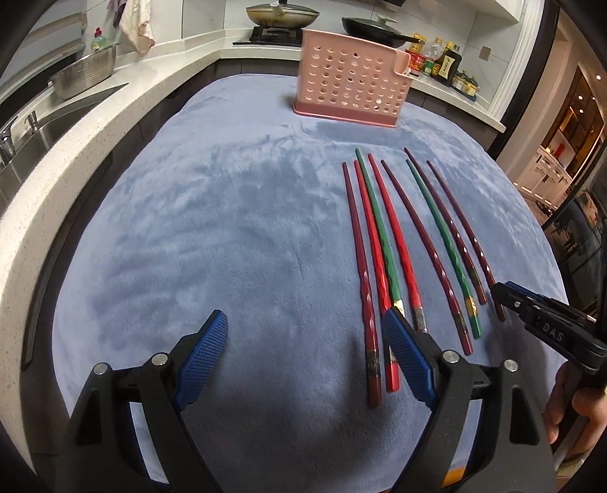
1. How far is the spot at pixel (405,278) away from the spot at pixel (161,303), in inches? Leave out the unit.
7.5
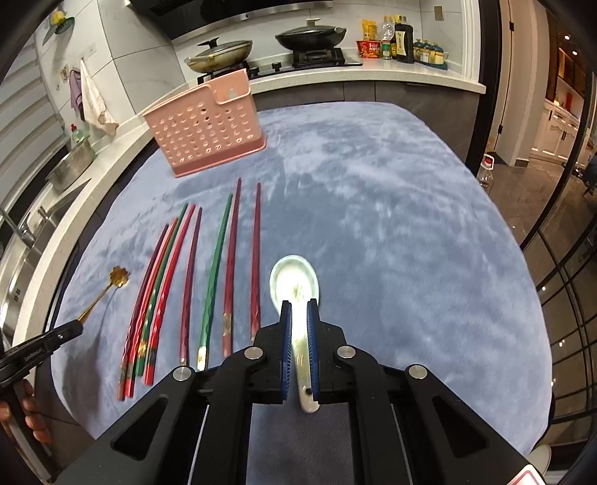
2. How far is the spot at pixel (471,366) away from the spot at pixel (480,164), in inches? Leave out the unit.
49.2
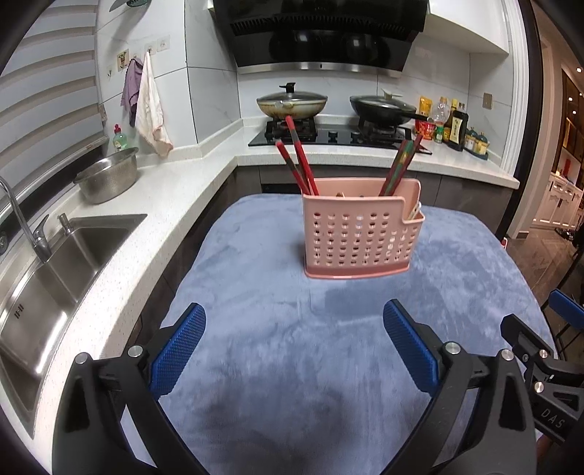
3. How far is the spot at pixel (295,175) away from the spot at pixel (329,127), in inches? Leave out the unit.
37.5
